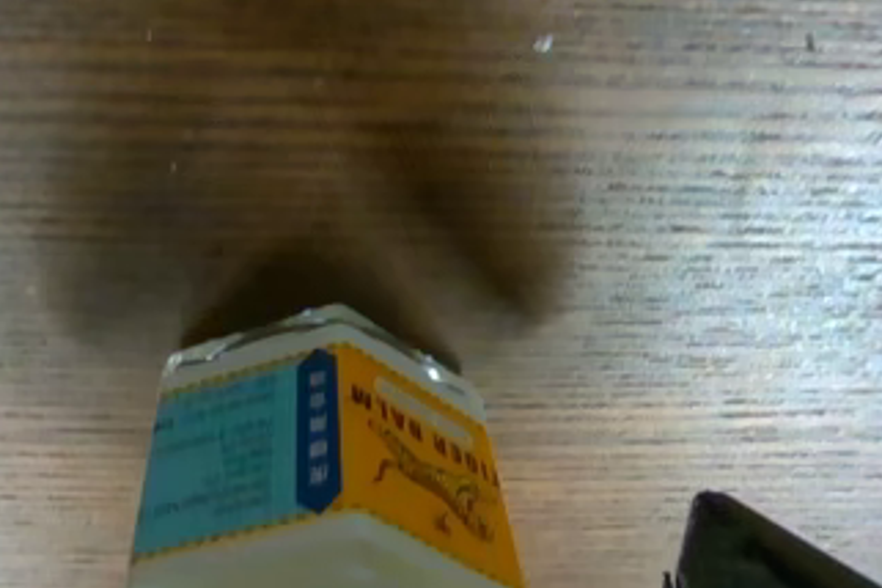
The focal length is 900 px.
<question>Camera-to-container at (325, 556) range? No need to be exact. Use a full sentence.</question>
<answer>The distance from the camera to the container at (325, 556) is 0.08 meters.</answer>
